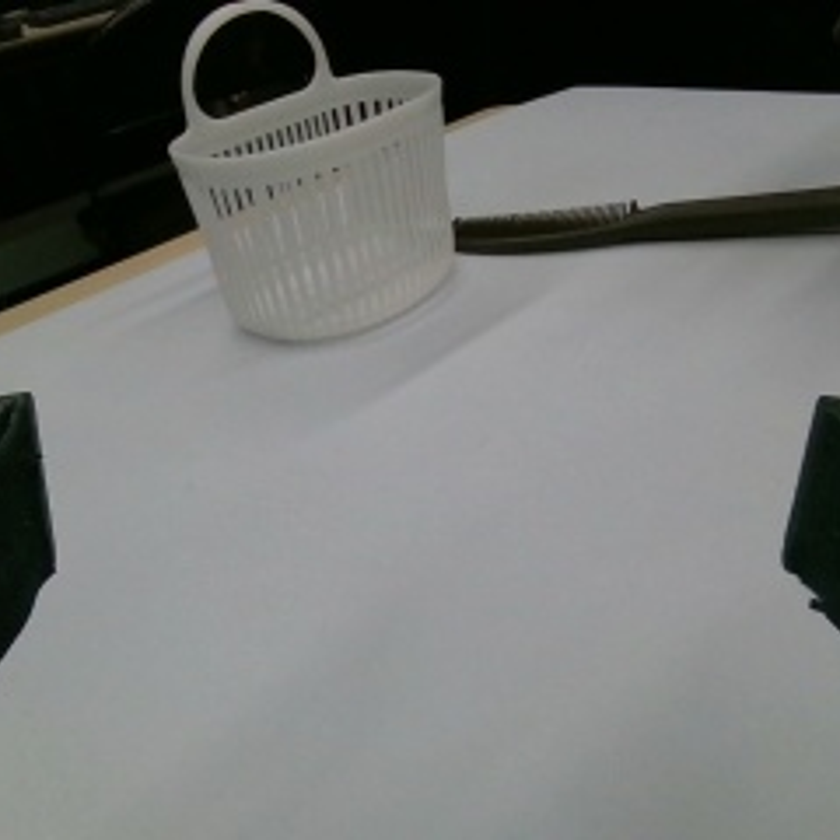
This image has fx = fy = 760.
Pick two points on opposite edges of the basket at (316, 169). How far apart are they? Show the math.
True size ≈ 12.2 cm
Edge pixels: (178, 178), (443, 157)
Size in the image = √((443 - 178)² + (178 - 157)²) = 266 px
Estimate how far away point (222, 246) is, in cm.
34.9
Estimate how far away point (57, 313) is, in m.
0.461
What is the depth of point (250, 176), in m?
0.318
